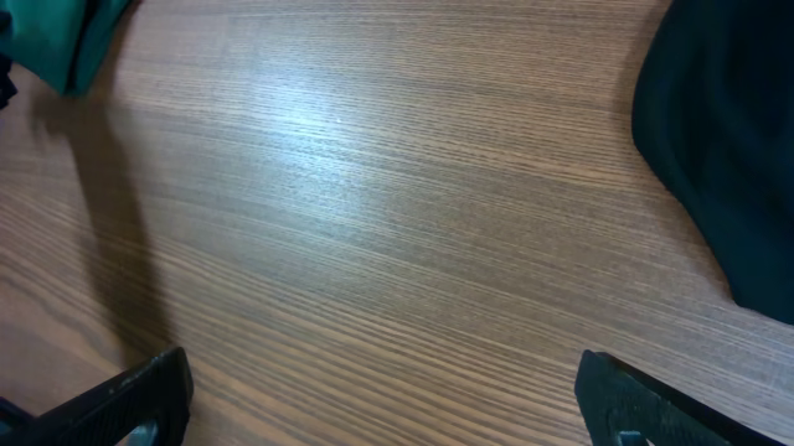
The garment seen at 712,115 lies ahead of the gripper tips, along the gripper axis, by 14.8cm.
To center on the garment seen at 712,115, the arm must translate right.
In the gripper's camera frame, the direction toward the garment seen at 712,115 is up.
